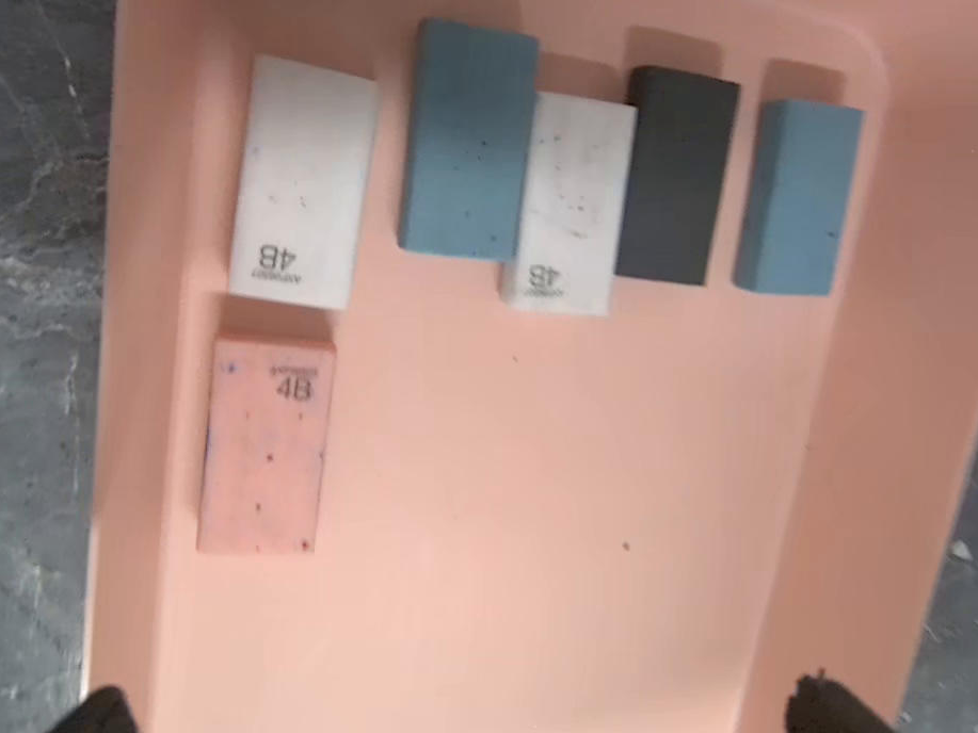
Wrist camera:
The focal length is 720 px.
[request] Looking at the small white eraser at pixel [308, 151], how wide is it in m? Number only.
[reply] 0.023
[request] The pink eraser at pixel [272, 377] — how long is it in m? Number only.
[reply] 0.043
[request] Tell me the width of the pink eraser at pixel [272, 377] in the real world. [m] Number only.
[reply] 0.024
